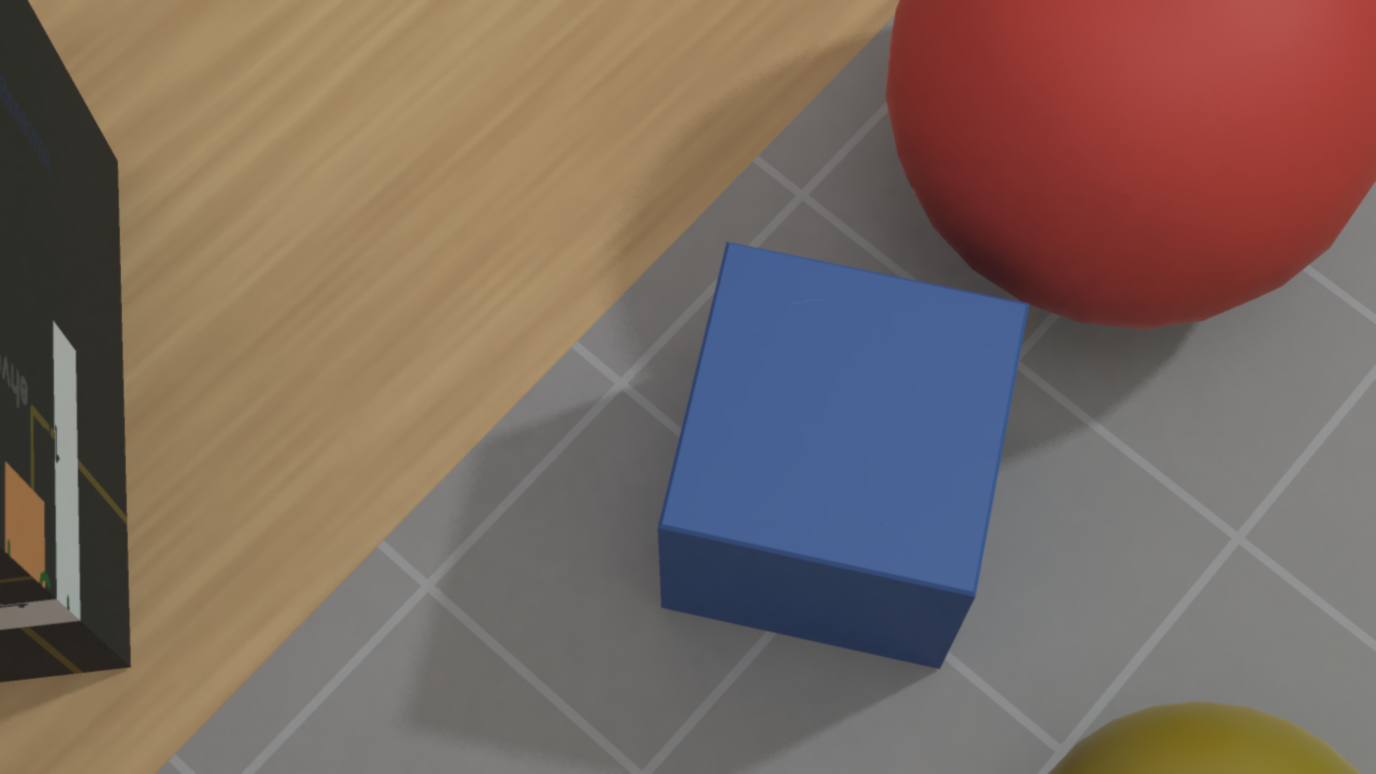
the block @ column 839, row 455 distance to camera	30.7 centimetres
which nearer the spot at pixel column 1118, row 192 or the spot at pixel column 778, row 142	the spot at pixel column 1118, row 192
further back: the spot at pixel column 876, row 54 or the spot at pixel column 952, row 307	the spot at pixel column 876, row 54
the spot at pixel column 478, row 488-the spot at pixel column 1127, row 86 closer to camera	the spot at pixel column 1127, row 86
the spot at pixel column 841, row 68 camera depth	38.2 centimetres
